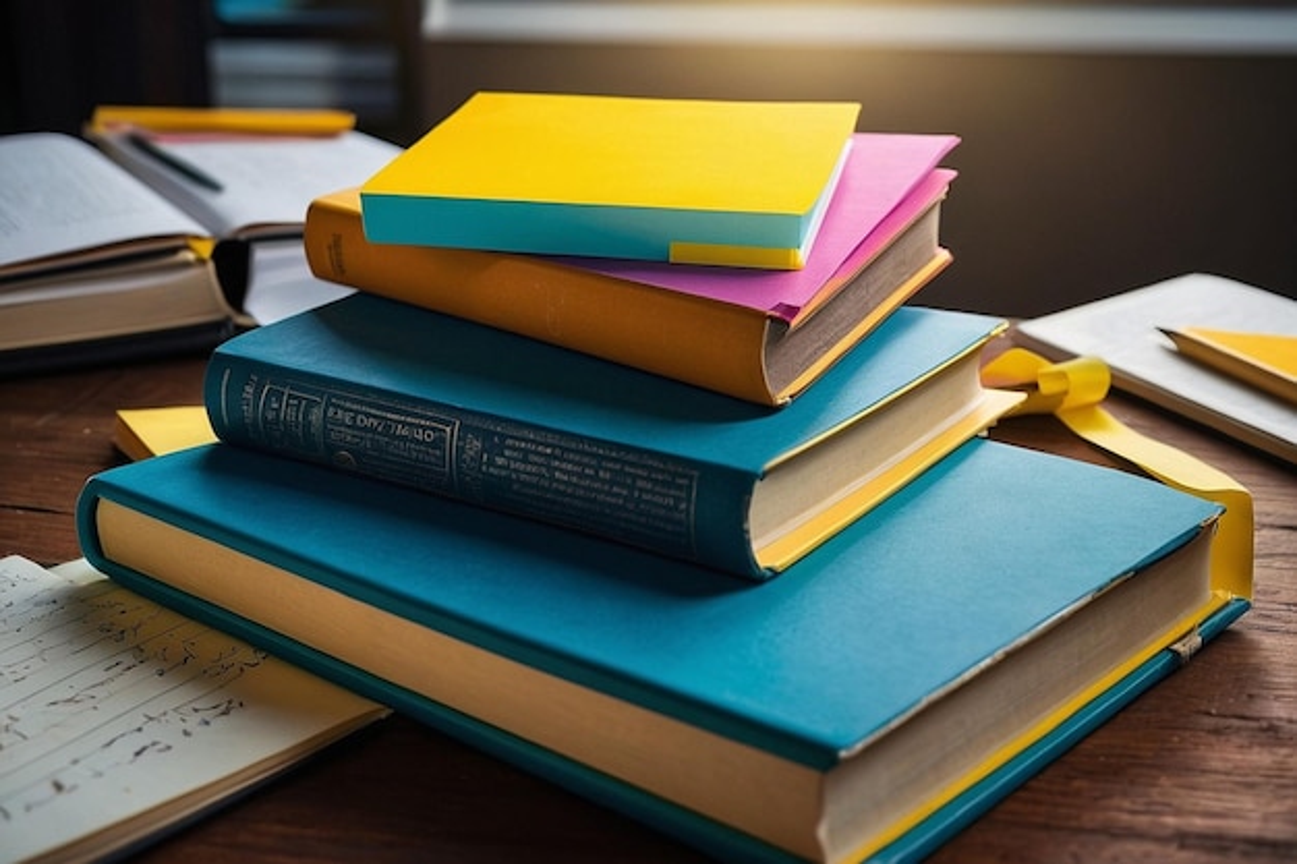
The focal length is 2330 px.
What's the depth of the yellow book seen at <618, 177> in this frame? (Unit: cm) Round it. ~72 cm
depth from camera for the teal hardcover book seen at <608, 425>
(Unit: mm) ~647 mm
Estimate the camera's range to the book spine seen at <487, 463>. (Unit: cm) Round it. ~66 cm
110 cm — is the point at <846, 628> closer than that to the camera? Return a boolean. true
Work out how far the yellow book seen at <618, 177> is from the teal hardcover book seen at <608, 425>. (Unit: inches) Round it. ~4 in
